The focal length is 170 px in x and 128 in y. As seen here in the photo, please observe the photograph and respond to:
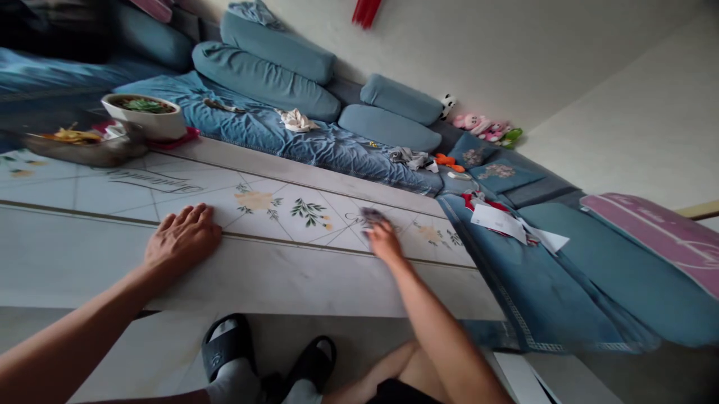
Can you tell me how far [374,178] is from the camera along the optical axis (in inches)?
43.22

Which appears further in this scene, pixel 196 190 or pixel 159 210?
pixel 196 190

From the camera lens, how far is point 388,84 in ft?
3.869

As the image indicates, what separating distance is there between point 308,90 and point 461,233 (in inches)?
59.05

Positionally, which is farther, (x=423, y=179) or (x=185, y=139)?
(x=423, y=179)

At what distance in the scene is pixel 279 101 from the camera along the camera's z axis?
1142mm

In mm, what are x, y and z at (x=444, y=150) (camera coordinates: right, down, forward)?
(854, -613, 1609)

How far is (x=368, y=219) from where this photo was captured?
0.567 m

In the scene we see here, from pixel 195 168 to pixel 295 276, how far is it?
0.474 meters

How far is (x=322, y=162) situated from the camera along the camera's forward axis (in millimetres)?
1003

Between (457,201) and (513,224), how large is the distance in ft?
1.115

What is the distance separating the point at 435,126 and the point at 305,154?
1224 millimetres

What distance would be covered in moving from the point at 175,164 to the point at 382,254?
643 mm

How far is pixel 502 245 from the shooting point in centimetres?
89.6

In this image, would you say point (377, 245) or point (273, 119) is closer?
point (377, 245)

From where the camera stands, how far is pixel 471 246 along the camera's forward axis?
36.22 inches

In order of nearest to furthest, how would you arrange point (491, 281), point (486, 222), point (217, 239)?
point (217, 239) < point (491, 281) < point (486, 222)

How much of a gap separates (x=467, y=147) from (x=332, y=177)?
1508 millimetres

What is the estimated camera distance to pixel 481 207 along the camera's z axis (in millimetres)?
1081

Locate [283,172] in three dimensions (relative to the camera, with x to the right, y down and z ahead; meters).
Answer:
(-0.232, -0.130, 0.601)

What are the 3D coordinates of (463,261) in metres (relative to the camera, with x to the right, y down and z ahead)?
(0.382, 0.276, 0.597)

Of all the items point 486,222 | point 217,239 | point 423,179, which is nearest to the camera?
point 217,239

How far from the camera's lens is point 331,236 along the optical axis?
47.9 cm
